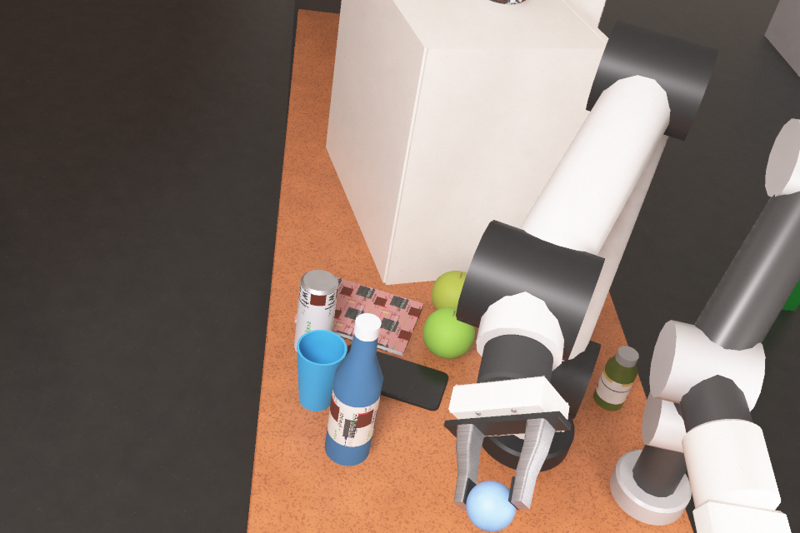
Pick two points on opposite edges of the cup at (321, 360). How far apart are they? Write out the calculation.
Actual size ≈ 11.1 cm
Edge pixels: (321, 330), (321, 410)
Apparent size = 410 - 330 = 80 px
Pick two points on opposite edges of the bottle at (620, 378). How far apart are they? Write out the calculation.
Actual size ≈ 4.4 cm
Edge pixels: (603, 371), (632, 384)
Apparent size = sqrt((632 - 603)^2 + (384 - 371)^2) = 32 px
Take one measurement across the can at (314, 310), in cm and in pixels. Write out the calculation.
Actual size ≈ 5.2 cm
Edge pixels: (297, 309), (334, 313)
Apparent size = sqrt((334 - 297)^2 + (313 - 309)^2) = 37 px
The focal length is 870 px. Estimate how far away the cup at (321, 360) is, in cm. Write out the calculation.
Depth = focal length * actual size / apparent size = 870 * 11.1 / 80 = 120.7 cm
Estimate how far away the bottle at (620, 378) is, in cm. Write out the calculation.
Depth = focal length * actual size / apparent size = 870 * 4.4 / 32 = 119.6 cm
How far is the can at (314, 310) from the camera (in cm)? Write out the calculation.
Depth = focal length * actual size / apparent size = 870 * 5.2 / 37 = 122.3 cm
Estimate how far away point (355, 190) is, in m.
1.540
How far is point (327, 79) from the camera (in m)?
1.932
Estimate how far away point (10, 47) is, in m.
3.153
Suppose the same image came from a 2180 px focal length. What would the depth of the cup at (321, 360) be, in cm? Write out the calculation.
Depth = focal length * actual size / apparent size = 2180 * 11.1 / 80 = 302.5 cm
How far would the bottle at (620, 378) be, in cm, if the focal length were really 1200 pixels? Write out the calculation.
Depth = focal length * actual size / apparent size = 1200 * 4.4 / 32 = 165.0 cm
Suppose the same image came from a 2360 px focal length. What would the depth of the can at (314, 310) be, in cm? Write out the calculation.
Depth = focal length * actual size / apparent size = 2360 * 5.2 / 37 = 331.7 cm
